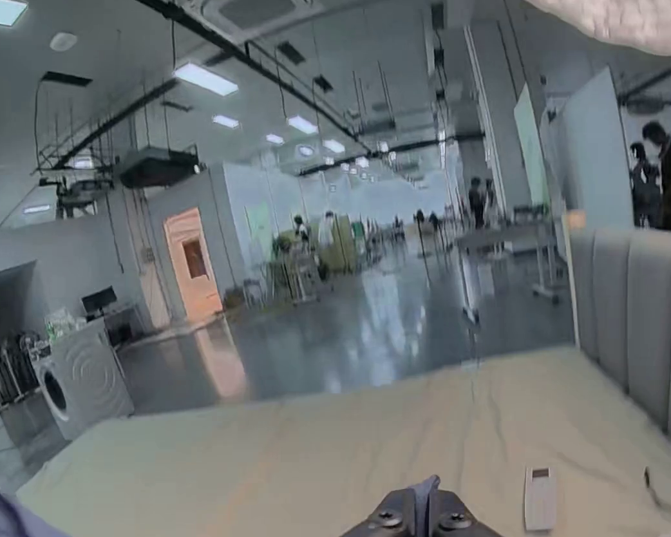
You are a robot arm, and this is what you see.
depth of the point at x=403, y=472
0.61 m.
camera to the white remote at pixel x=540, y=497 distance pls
0.42 m.
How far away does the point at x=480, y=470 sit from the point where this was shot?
0.54 m.
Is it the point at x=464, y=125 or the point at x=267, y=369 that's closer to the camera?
The point at x=267, y=369.
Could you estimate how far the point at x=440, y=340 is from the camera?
2.65 m.
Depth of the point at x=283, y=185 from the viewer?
7.72 m.
